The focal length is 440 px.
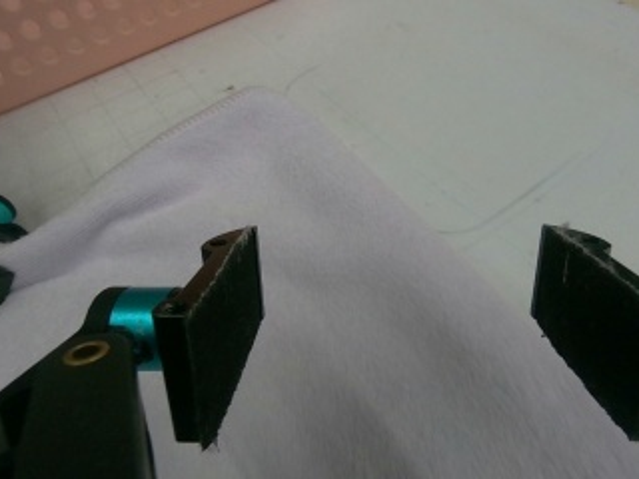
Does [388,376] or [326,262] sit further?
[326,262]

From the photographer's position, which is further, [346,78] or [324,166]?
[346,78]

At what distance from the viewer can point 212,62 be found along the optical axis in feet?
0.91

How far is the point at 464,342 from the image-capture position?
160mm

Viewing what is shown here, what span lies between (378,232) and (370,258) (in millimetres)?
14

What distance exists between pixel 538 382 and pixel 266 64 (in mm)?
229

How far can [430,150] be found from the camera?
216 mm

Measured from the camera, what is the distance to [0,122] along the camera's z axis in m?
0.26

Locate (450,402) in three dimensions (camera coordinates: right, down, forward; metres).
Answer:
(0.046, 0.057, 0.149)

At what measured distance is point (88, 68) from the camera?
273mm

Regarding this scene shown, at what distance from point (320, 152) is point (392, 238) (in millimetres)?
64

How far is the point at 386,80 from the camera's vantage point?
25.0cm

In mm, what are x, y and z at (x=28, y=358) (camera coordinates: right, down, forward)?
(-113, 46, 177)

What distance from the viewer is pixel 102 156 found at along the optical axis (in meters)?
0.24

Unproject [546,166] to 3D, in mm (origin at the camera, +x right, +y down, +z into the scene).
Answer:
(110, -35, 201)

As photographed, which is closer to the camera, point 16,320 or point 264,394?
point 264,394

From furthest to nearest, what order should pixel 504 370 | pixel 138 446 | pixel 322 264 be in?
1. pixel 322 264
2. pixel 504 370
3. pixel 138 446

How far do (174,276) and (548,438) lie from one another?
0.16 m

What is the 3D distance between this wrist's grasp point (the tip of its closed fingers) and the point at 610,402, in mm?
56

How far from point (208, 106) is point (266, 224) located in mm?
94

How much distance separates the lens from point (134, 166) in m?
0.21

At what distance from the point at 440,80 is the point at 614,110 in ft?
0.31

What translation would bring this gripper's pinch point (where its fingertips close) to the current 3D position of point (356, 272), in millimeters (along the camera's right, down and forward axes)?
(-2, 7, 71)

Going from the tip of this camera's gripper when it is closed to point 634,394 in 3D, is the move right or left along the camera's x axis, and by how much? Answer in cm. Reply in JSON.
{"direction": "right", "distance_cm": 3.5}

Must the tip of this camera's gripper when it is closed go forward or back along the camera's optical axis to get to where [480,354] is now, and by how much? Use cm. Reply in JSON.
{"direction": "forward", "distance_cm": 4.5}

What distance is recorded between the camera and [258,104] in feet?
0.81

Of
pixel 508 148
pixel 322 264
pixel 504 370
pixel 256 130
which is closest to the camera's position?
pixel 504 370
